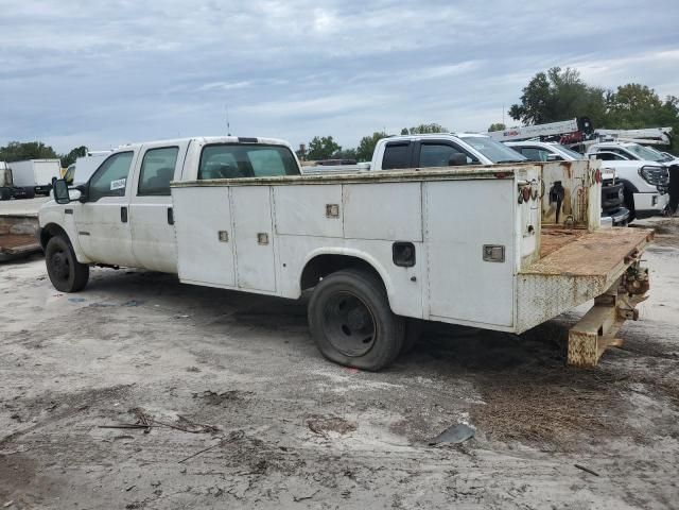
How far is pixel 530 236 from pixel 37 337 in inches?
205

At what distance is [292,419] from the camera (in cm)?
429

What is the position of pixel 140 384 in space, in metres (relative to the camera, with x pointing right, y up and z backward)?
(-1.64, -1.06, -5.10)

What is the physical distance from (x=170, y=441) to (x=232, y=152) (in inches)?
152

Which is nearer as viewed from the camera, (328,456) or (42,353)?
(328,456)

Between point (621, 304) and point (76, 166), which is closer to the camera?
point (621, 304)

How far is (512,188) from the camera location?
13.0ft

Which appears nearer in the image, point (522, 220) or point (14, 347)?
point (522, 220)

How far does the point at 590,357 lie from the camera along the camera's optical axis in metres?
4.13

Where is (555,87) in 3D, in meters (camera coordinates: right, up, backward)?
(19.75, 15.28, -56.69)

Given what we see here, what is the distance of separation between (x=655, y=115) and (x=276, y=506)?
58.7 meters

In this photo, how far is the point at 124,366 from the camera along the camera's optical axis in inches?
220

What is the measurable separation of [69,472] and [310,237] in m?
2.51

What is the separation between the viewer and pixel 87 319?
734 cm

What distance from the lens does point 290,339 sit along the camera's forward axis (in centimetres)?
623

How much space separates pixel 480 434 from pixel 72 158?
274 ft

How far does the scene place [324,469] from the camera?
3596 mm

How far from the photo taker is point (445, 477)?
3.45 metres

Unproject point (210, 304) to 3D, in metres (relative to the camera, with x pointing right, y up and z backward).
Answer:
(-1.64, -0.63, -7.88)

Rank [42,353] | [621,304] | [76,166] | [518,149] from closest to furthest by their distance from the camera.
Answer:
[621,304] → [42,353] → [518,149] → [76,166]

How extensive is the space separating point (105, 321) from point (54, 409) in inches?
104

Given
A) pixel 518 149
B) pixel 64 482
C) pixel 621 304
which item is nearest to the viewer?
pixel 64 482

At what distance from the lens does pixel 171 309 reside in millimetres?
7668
